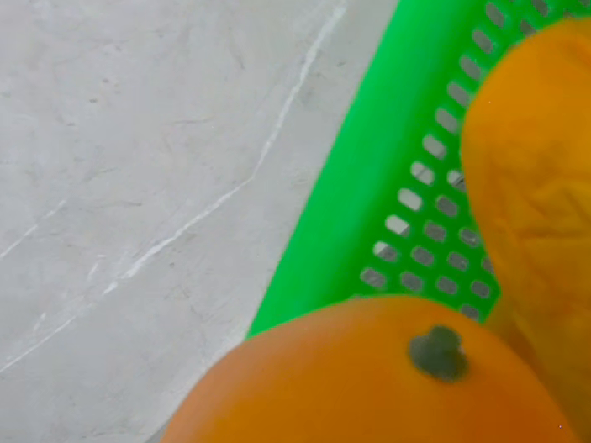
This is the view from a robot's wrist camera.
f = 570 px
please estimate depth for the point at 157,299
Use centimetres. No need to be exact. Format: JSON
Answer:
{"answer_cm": 31}
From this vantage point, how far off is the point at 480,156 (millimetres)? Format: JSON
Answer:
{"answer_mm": 106}
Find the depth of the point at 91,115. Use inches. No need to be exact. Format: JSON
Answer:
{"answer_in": 9}
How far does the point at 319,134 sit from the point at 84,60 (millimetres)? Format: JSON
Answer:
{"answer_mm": 94}
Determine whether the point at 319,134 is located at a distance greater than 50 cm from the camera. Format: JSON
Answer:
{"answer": false}
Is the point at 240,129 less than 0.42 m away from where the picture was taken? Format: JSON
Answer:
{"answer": true}
